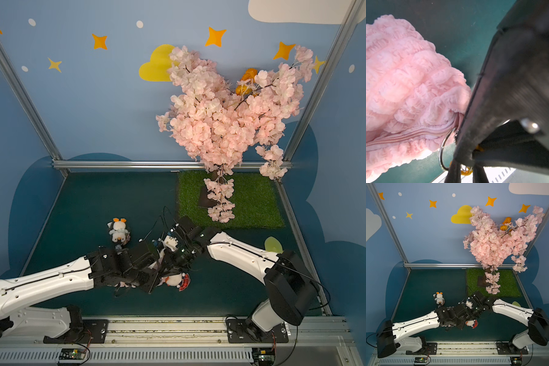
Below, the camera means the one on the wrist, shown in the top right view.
**Question:** Depth reading at the pink bag at x=386, y=87 in centimeters? Just the number.
**Answer:** 11.6

**Question:** Is it the case that the point at x=481, y=28 is closer to the camera than the point at x=372, y=112? Answer yes or no.
**Answer:** No

**Question:** Is the point at x=391, y=95 less than 6 cm out from the lens? Answer yes or no.
**Answer:** No

**Question:** what depth is the point at x=409, y=93 at
Measure in centimeters. Just the number.
**Answer:** 12.3

